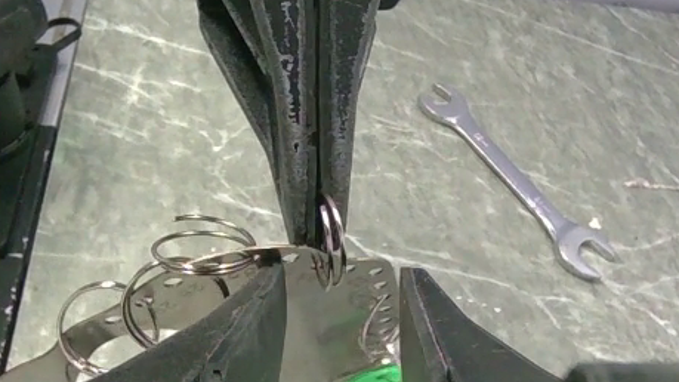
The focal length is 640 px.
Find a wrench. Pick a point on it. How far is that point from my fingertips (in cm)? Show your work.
Where the fingertips would meet: at (343, 283), depth ≈ 14.9 cm
Wrench: at (446, 105), depth ≈ 59.0 cm
Forward = object depth − fingertip depth = 59.0 − 14.9 = 44.1 cm
Right of the fingertips ≈ 7.7 cm
Down from the fingertips ≈ -10.8 cm
Distance = √(forward² + right² + down²) = √(44.1² + 7.7² + (-10.8)²) = 46.1 cm
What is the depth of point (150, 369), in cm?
8.7
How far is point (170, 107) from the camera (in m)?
0.524
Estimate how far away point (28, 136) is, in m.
0.460
